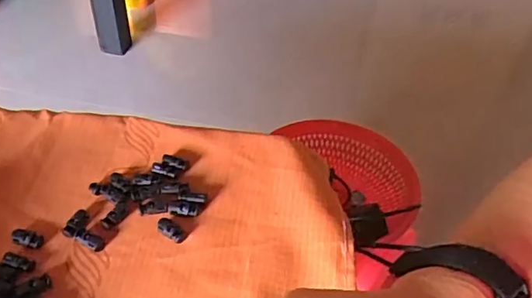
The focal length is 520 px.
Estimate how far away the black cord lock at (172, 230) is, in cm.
45.7
